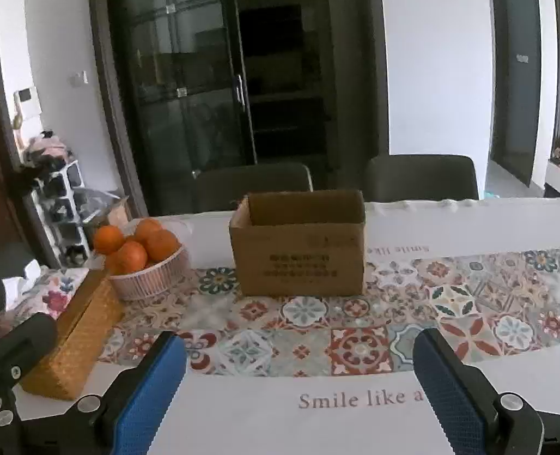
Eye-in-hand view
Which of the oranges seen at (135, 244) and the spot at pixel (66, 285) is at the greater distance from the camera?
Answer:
The oranges seen at (135, 244)
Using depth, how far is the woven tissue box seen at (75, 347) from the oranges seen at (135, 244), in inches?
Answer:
9.7 in
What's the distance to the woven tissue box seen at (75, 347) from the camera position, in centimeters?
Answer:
46.4 cm
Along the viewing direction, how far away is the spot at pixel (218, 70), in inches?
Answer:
65.6 in
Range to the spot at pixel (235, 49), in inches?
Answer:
62.9 in
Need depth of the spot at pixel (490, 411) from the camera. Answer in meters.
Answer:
0.065 m
